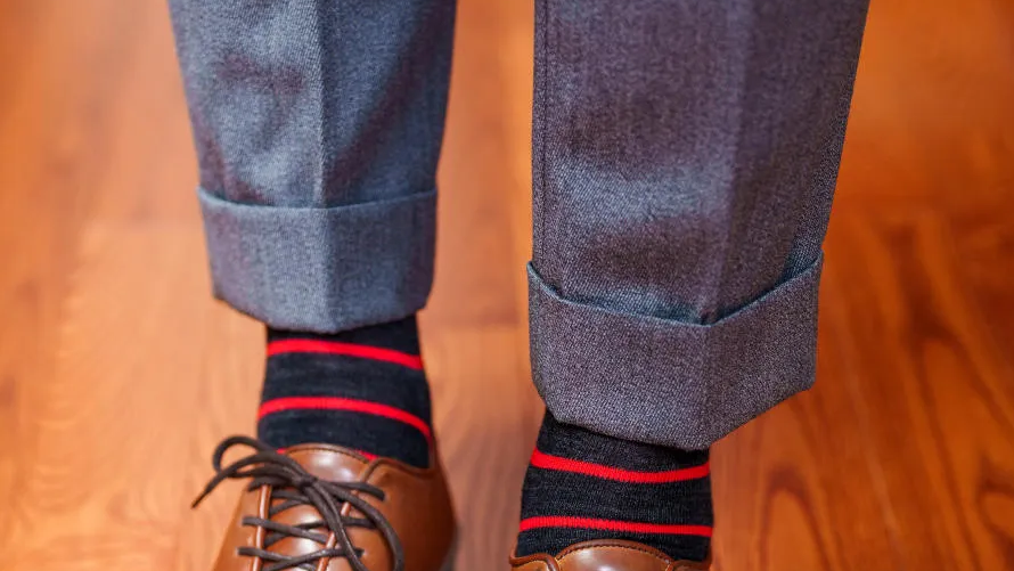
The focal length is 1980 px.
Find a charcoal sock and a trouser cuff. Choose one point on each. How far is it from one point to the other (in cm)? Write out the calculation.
Charcoal sock: pixel (614, 494), depth ≈ 83.6 cm
Trouser cuff: pixel (672, 363), depth ≈ 78.4 cm
Gap across the image ≈ 5.5 cm
Depth gap = 83.6 - 78.4 = 5.2 cm
Total distance = sqrt(gap across the image^2 + depth gap^2) = sqrt(5.5^2 + 5.2^2) = 7.6 cm
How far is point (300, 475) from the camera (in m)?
0.862
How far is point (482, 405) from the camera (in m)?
1.069
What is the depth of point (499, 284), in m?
1.155
